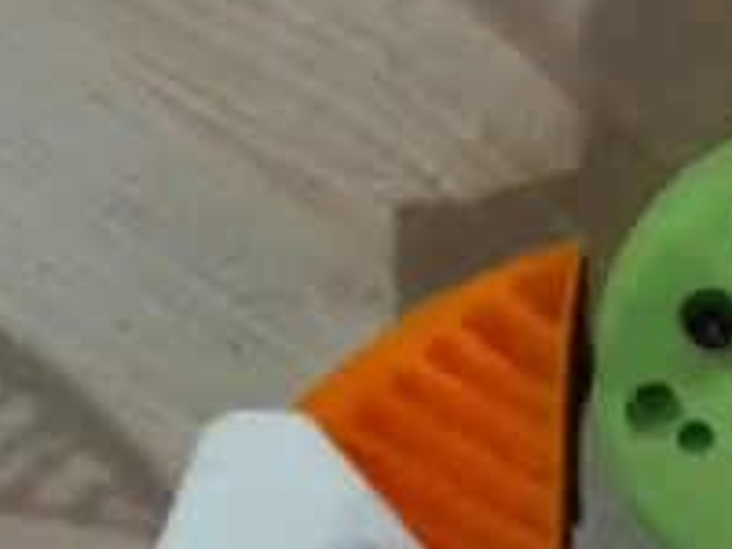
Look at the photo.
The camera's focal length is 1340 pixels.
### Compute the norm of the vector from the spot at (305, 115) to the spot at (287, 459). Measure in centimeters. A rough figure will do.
10 centimeters or so.

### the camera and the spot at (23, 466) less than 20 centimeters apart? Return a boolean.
false

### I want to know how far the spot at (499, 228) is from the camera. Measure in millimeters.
It's about 232 millimeters away.

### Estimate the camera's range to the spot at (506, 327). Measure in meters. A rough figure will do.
Looks like 0.16 meters.

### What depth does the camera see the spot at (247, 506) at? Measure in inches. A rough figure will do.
Close to 5 inches.

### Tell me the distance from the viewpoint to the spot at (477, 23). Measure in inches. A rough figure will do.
Somewhere near 9 inches.

